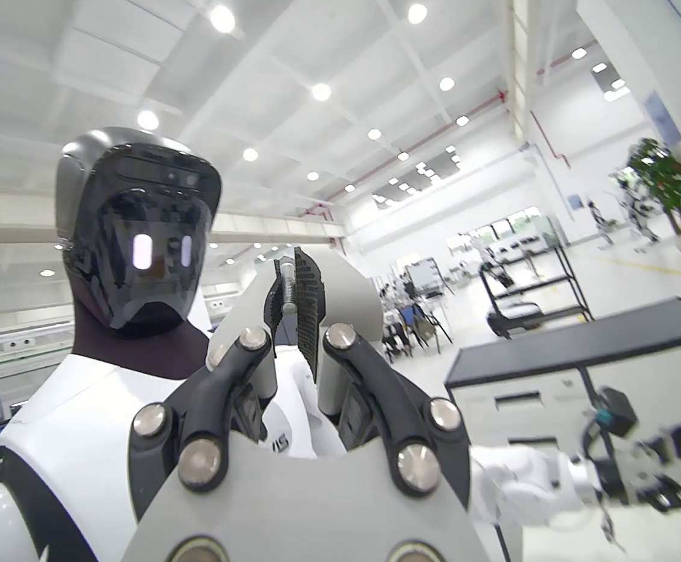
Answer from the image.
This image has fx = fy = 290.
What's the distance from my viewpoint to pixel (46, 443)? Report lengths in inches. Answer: approximately 8.1 in
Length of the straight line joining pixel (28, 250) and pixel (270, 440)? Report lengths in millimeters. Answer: approximately 5723 mm
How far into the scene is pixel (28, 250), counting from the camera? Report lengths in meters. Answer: approximately 3.710 m
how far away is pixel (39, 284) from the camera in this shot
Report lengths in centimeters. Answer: approximately 437.9 cm
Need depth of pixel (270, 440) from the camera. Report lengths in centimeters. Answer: approximately 28.6 cm
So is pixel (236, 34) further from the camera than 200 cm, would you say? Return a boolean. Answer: true
